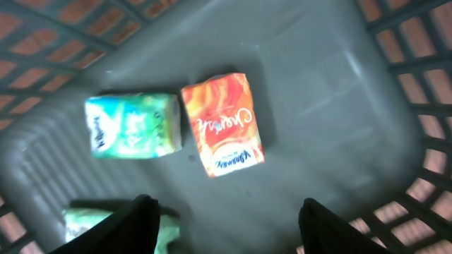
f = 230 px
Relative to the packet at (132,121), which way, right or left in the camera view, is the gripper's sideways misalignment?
Right.
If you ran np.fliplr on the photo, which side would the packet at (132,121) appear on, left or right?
Right.
